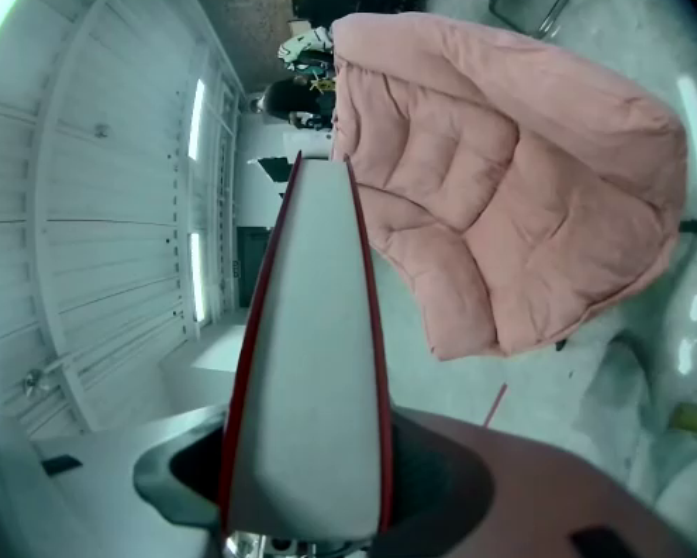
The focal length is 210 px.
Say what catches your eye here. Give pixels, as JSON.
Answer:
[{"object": "chair", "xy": [520, 193]}]

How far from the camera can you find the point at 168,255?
7.079ft

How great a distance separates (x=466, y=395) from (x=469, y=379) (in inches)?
3.65

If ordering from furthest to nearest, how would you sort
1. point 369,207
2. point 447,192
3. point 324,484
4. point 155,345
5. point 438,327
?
point 155,345, point 369,207, point 447,192, point 438,327, point 324,484

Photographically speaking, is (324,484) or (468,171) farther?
(468,171)

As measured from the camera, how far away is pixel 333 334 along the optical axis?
96 mm

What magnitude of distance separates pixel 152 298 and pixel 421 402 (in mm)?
2998

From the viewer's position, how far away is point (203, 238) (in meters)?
2.971

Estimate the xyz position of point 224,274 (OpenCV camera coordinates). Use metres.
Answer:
(-2.421, -0.131, 3.746)

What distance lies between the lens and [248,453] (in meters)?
0.060

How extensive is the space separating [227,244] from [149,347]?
247.9 cm

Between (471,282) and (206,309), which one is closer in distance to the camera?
(471,282)

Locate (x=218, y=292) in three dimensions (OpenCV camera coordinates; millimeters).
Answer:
(-2346, 217, 3420)

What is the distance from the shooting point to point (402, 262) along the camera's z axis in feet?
2.113

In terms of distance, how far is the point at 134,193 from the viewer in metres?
1.484

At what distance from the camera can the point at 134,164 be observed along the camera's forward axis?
4.643 feet

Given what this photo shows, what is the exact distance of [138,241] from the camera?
5.286ft

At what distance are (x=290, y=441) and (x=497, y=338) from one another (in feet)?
1.776
